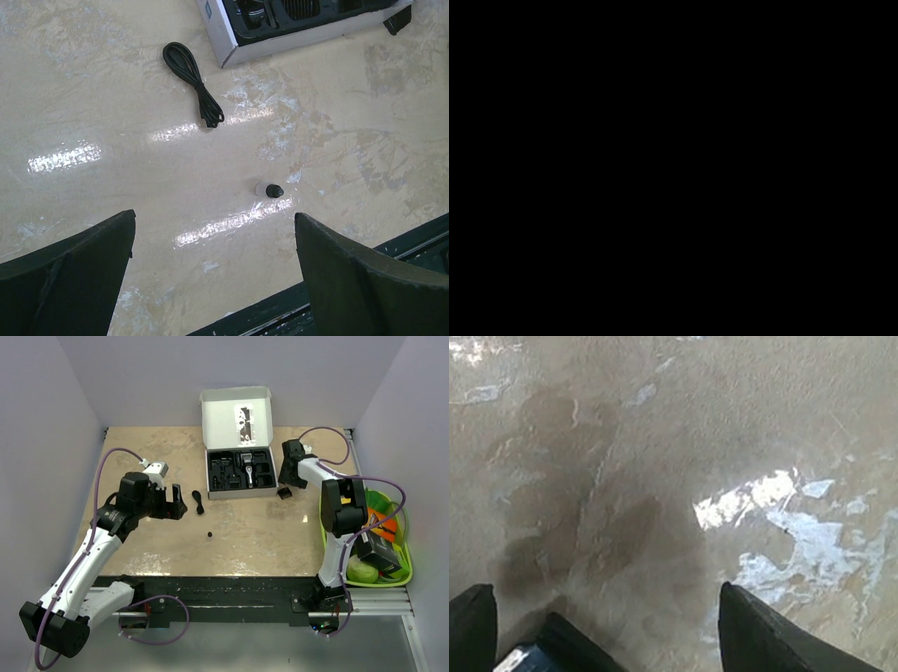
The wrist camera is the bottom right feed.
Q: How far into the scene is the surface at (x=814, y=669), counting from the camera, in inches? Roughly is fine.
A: About 4 in from the camera.
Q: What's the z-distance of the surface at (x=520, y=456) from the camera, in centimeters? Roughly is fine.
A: Somewhere near 15 cm.
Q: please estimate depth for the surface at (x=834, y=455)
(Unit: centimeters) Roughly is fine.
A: About 16 cm.
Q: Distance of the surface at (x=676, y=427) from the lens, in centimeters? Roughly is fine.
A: I'd estimate 15 cm.
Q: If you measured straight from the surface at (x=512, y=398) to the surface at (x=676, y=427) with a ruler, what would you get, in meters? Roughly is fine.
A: My estimate is 0.04 m.
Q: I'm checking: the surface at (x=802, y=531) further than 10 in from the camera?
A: No
